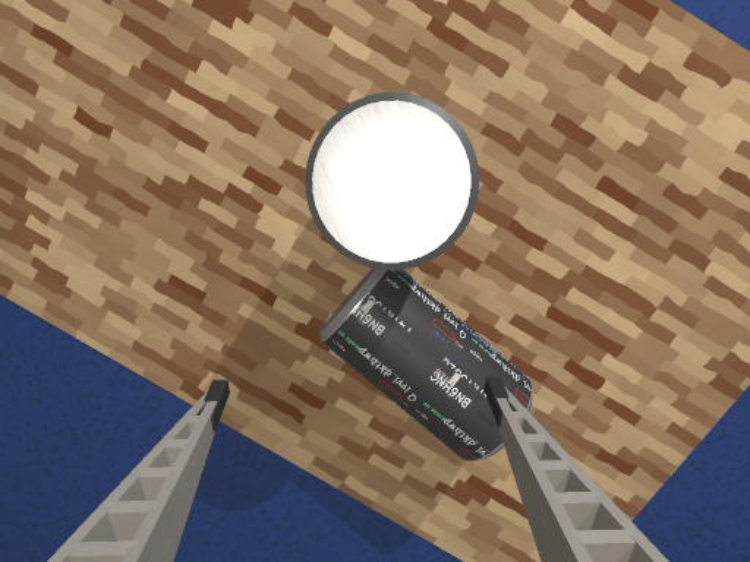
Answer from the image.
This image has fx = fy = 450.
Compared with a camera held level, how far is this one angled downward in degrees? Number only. 78
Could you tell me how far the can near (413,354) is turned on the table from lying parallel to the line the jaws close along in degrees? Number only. 40
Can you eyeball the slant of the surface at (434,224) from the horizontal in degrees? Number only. 0
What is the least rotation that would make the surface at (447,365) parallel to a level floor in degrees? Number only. 24
